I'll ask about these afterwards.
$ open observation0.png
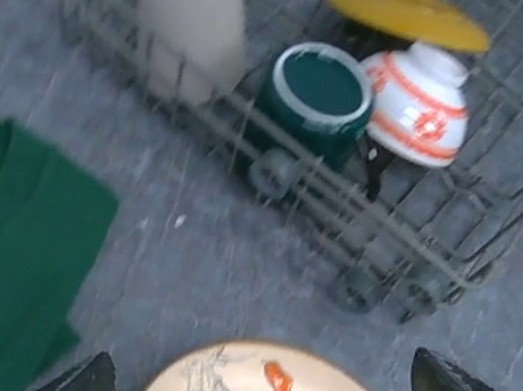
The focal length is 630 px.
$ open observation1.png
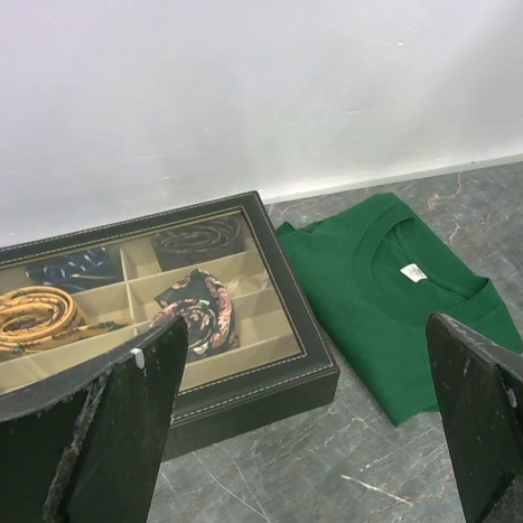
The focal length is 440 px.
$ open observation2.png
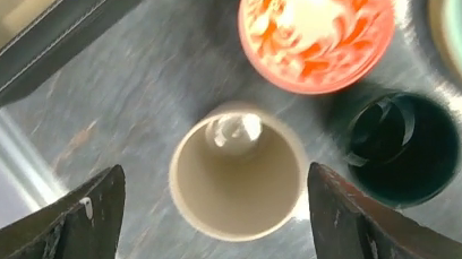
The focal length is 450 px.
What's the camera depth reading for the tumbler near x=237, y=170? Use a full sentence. In this image, the depth of the tumbler near x=237, y=170 is roughly 38.1cm.
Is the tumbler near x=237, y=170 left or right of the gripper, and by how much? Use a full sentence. With respect to the gripper tips, the lateral displacement of the tumbler near x=237, y=170 is 1.6cm to the right.
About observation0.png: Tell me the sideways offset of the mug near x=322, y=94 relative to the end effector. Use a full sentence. The lateral move that lines the hand up with the mug near x=322, y=94 is 3.8cm to the right.
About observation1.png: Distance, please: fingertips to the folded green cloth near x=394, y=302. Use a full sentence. The folded green cloth near x=394, y=302 lies roughly 36.6cm from the fingertips.
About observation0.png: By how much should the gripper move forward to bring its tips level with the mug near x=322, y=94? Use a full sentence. Along the tool axis, the mug near x=322, y=94 sits beyond the tool tip by 28.7cm.
